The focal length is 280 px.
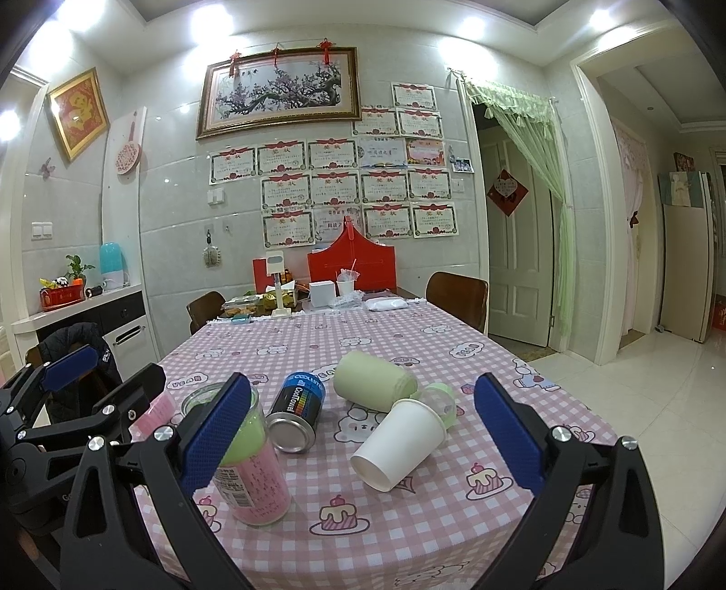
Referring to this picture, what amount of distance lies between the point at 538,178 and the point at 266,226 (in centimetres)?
210.0

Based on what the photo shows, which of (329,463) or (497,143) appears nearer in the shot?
(329,463)

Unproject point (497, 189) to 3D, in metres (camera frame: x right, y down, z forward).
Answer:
(1.239, -0.970, 2.196)

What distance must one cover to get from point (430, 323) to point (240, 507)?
68.7 cm

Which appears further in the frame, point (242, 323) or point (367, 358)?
point (242, 323)

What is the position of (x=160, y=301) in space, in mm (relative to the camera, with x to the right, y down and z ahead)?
(-1217, 29, 1392)

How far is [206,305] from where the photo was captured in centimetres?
109.8

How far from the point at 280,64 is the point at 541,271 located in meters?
2.473

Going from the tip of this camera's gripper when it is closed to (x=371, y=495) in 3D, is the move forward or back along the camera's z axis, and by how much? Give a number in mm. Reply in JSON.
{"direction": "forward", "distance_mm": 105}

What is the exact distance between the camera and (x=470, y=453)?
0.276 metres

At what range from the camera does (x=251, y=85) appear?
48.08 inches

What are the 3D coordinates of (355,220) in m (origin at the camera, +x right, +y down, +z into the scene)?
(-0.027, -0.414, 1.488)

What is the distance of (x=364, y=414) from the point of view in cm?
38.7

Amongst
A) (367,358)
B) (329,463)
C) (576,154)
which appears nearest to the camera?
(329,463)

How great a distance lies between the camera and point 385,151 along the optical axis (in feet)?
4.713

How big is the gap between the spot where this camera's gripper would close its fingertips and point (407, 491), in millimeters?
200

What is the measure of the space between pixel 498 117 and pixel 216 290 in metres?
2.105

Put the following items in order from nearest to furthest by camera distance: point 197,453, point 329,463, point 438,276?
point 197,453 < point 329,463 < point 438,276

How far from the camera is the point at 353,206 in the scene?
147.1 cm

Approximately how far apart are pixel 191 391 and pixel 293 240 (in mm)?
1118

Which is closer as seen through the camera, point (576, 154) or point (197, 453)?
point (197, 453)

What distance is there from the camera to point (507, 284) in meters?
2.339

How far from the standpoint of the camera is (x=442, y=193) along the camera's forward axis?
5.013 feet

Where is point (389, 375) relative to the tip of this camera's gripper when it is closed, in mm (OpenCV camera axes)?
(38, 69, 239)

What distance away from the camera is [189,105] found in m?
1.189

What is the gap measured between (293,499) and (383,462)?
0.351 feet

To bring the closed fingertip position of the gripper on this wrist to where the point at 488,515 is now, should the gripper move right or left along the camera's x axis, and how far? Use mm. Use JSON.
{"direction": "right", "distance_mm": 118}
